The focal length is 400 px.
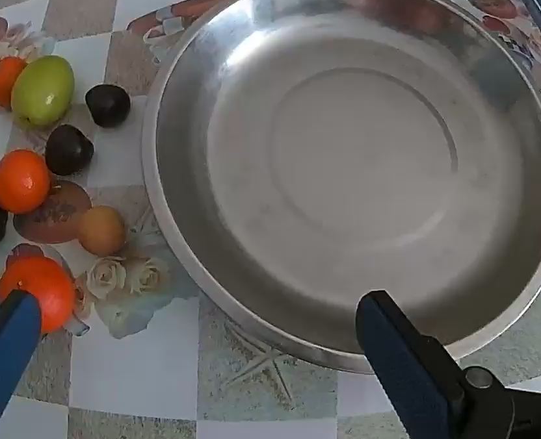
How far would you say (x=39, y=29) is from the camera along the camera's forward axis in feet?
0.821

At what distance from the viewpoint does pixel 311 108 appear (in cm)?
22.7

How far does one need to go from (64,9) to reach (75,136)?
0.146 meters

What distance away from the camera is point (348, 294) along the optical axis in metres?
0.193

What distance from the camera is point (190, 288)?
19.3 cm

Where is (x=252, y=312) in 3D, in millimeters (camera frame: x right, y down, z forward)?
(-6, 37, 158)

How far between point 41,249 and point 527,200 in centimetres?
27.6

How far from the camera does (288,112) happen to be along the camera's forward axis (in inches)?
8.88

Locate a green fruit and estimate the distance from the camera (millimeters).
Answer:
(42, 89), 196 millimeters

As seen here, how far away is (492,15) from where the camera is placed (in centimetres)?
26.1

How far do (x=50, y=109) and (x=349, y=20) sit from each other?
0.657 ft

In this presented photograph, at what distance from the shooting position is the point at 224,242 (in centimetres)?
19.2

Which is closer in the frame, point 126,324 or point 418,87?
point 126,324

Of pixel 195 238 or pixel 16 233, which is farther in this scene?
pixel 16 233

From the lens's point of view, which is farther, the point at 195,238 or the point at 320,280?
the point at 320,280

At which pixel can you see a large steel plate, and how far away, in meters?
[354,152], 0.219 meters

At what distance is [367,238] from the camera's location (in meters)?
0.203

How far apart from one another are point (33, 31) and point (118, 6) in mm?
75

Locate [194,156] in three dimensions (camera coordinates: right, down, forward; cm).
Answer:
(-4.0, -3.3, 20.6)
